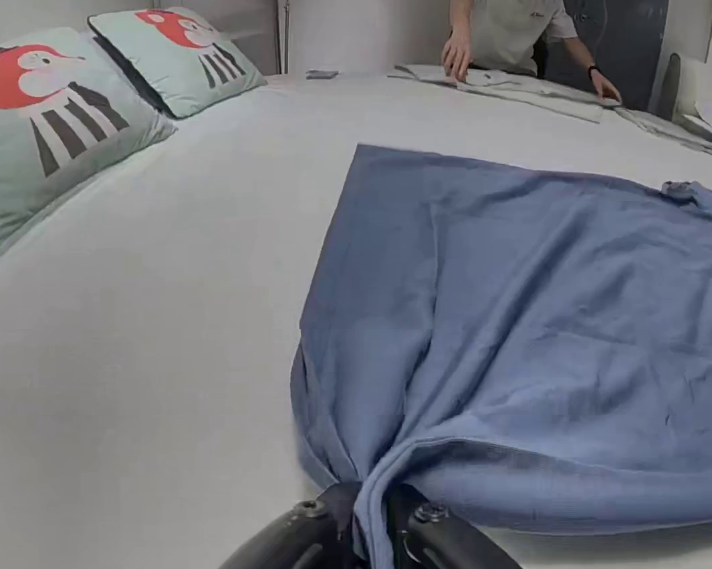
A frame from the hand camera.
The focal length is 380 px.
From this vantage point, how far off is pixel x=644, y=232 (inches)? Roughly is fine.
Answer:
12 inches
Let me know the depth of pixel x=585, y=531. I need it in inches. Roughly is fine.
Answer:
4 inches
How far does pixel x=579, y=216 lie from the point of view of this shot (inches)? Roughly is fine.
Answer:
13 inches
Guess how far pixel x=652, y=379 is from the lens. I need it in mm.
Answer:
172 millimeters
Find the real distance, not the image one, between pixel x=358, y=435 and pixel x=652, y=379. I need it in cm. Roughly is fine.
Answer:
17 centimeters
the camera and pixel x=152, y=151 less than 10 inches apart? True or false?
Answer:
False
